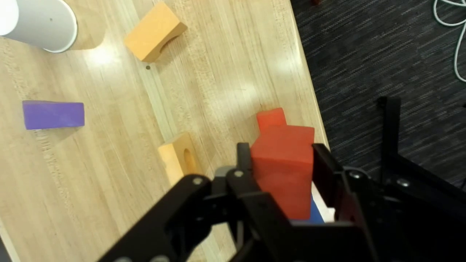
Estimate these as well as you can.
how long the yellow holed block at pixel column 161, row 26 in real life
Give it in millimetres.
About 76 millimetres.

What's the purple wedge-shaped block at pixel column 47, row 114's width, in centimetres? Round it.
Something like 4 centimetres.

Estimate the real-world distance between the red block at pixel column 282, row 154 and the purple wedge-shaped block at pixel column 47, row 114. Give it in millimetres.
About 382 millimetres, straight-line.

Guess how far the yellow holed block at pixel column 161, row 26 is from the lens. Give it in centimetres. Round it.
Roughly 35 centimetres.

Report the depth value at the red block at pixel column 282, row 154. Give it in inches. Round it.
The red block at pixel column 282, row 154 sits about 6 inches away.

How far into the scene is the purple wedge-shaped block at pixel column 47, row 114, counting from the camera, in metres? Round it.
It's roughly 0.39 metres from the lens.

